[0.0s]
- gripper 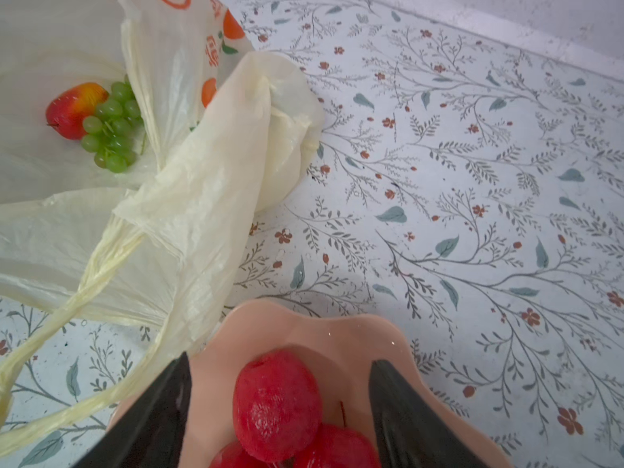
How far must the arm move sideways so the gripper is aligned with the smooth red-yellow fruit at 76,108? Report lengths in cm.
Left 22.8 cm.
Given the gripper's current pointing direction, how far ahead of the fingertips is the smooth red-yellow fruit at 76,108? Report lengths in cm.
25.7 cm.
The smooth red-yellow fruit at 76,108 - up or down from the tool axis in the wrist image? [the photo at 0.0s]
Up.
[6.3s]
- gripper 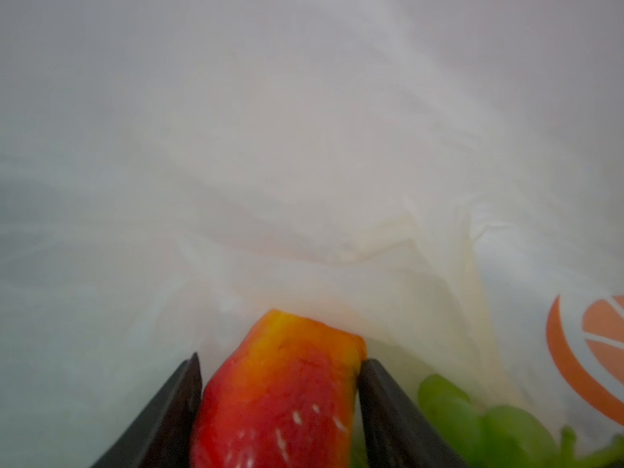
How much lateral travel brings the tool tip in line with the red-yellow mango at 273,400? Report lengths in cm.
Left 0.2 cm.
